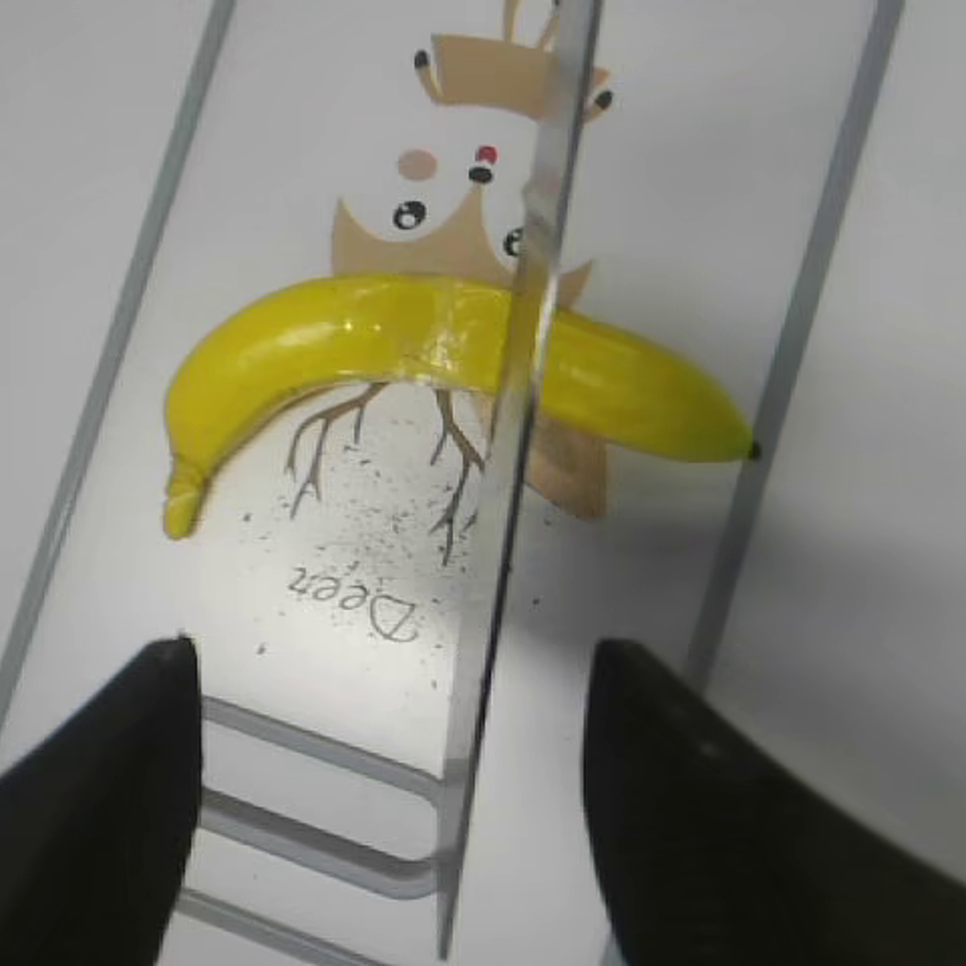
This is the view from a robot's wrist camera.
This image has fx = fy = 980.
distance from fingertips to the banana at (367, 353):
7.5 inches.
